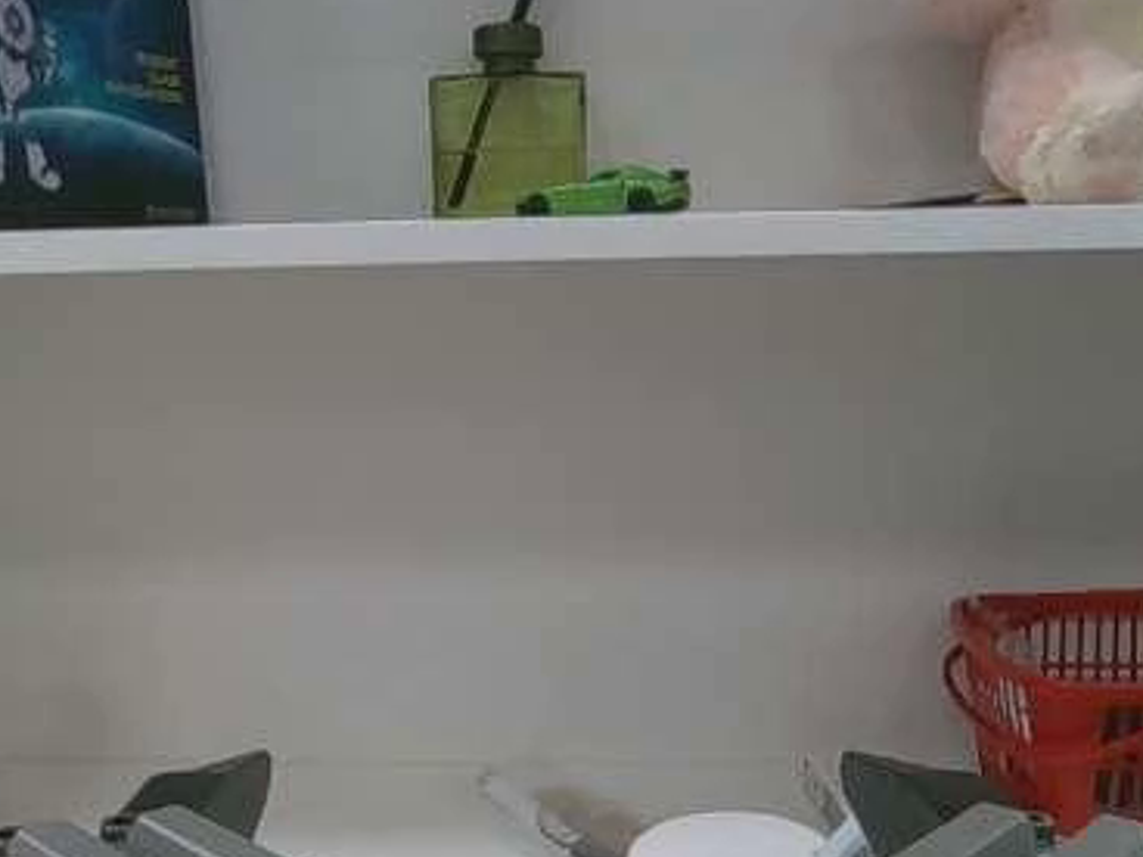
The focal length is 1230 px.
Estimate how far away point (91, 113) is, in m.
0.655
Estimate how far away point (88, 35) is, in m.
0.654
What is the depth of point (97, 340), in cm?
78.0
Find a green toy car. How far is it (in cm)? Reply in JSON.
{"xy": [607, 190], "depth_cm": 52.2}
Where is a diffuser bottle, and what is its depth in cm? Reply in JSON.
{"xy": [507, 119], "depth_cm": 70.0}
